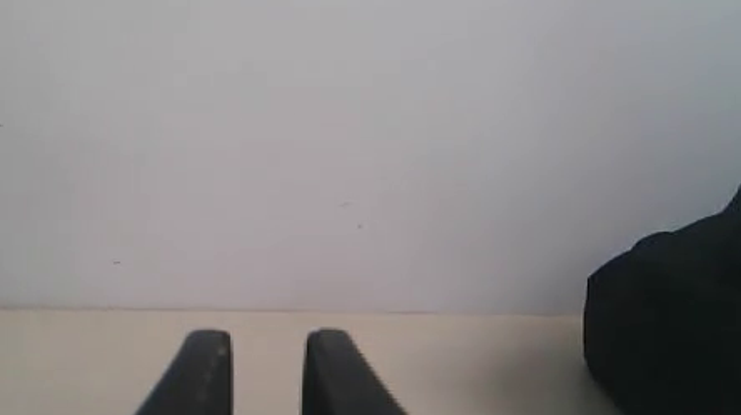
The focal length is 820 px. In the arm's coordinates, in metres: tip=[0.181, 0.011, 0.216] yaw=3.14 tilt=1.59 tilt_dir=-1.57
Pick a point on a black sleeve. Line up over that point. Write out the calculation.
Black sleeve: pixel (710, 312)
Where the gripper would land: below the picture
Gap right in the picture ≈ 0.249 m
Gap up in the picture ≈ 0.296 m
Picture right, in the arm's axes = (cos(yaw), sin(yaw)) = (cos(3.14), sin(3.14)) = (-1.000, 0.002)
Picture up, in the arm's axes = (-sin(yaw), cos(yaw)) = (-0.002, -1.000)
Move = gap right × picture right + gap up × picture up = 0.249 × (-1.000, 0.002) + 0.296 × (-0.002, -1.000) = (-0.250, -0.296) m
New position = tip + move = (0.181, 0.011) + (-0.250, -0.296) = (-0.069, -0.285) m
Length of the move = √((-0.250)² + (-0.296)²) = 0.387 m
Lined up already (within 0.02 m)? 0.387 ≥ 0.02, so no
